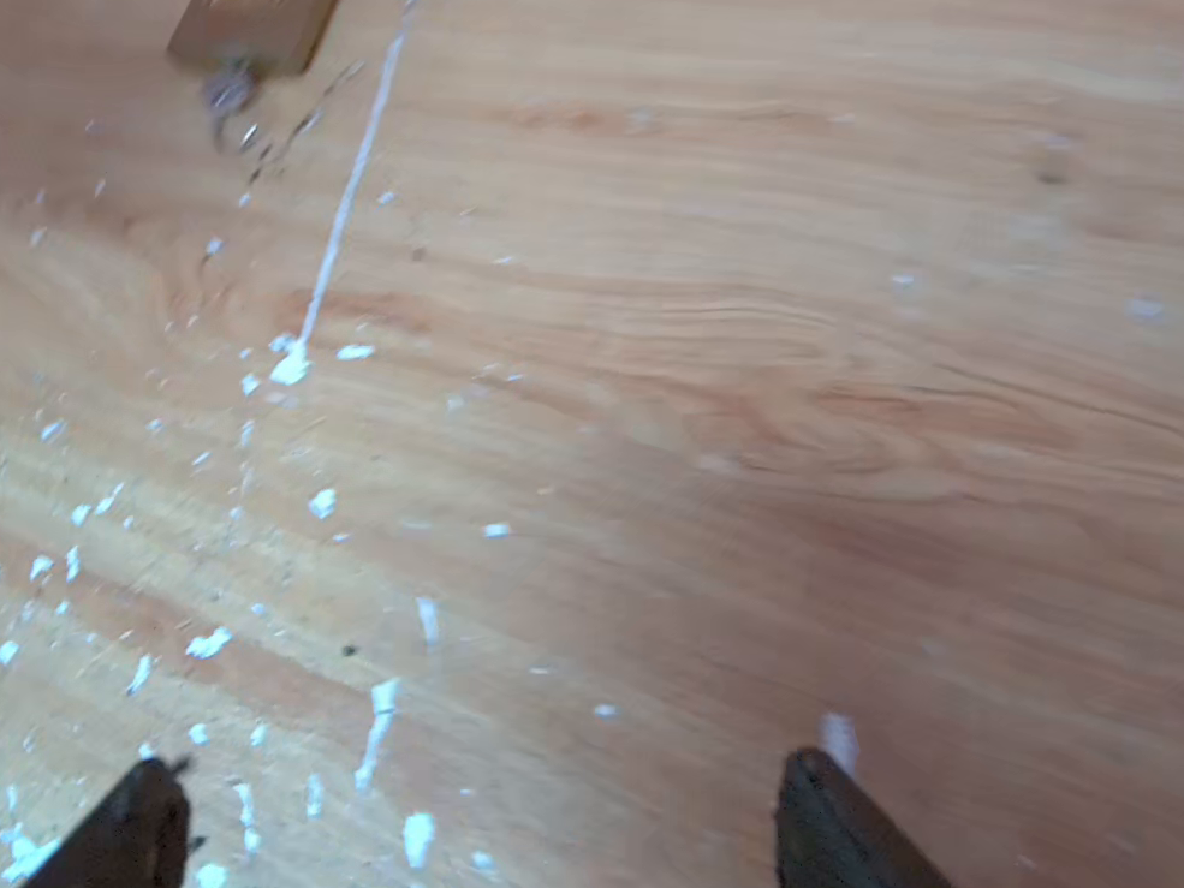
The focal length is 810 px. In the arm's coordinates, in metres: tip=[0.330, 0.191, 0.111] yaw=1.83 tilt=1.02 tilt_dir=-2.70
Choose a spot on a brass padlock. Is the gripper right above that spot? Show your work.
Brass padlock: pixel (248, 34)
Where the gripper would land: (602, 809)
Gap right in the picture ≈ -0.107 m
Gap up in the picture ≈ 0.235 m
Picture right, in the arm's axes = (cos(yaw), sin(yaw)) = (cos(1.83), sin(1.83)) = (-0.256, 0.967)
Picture up, in the arm's axes = (-sin(yaw), cos(yaw)) = (-0.967, -0.256)
Move = gap right × picture right + gap up × picture up = -0.107 × (-0.256, 0.967) + 0.235 × (-0.967, -0.256) = (-0.200, -0.164) m
Goal = tip + move = (0.330, 0.191) + (-0.200, -0.164) = (0.130, 0.027) m
Length of the move = √((-0.200)² + (-0.164)²) = 0.259 m
Lined up (within 0.02 m)? 0.259 ≥ 0.02, so no
